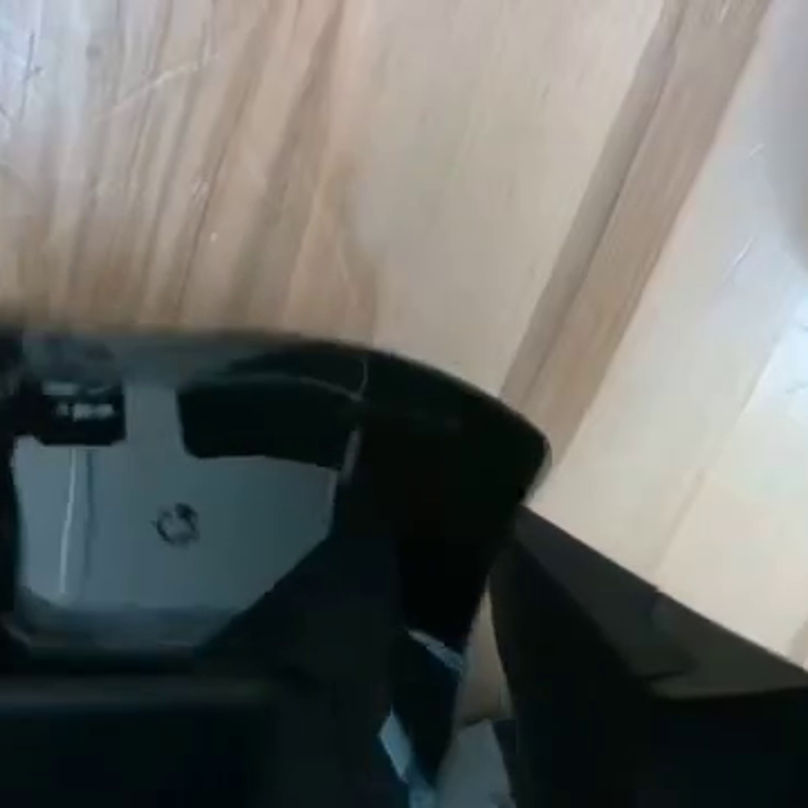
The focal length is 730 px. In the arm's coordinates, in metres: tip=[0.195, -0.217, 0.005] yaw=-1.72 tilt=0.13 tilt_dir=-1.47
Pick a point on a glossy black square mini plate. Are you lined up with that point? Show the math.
Glossy black square mini plate: pixel (104, 506)
Going straight down, the gripper lands at: (440, 527)
Error right in the picture ≈ -0.050 m
Error up in the picture ≈ 0.006 m
Picture right, in the arm's axes = (cos(yaw), sin(yaw)) = (cos(-1.72), sin(-1.72)) = (-0.149, -0.989)
Picture up, in the arm's axes = (-sin(yaw), cos(yaw)) = (0.989, -0.149)
Move = error right × picture right + error up × picture up = -0.050 × (-0.149, -0.989) + 0.006 × (0.989, -0.149) = (0.013, 0.049) m
New position = tip + move = (0.195, -0.217) + (0.013, 0.049) = (0.208, -0.168) m
Length of the move = √(0.013² + 0.049²) = 0.051 m
Lined up (within 0.02 m)? 0.051 ≥ 0.02, so no
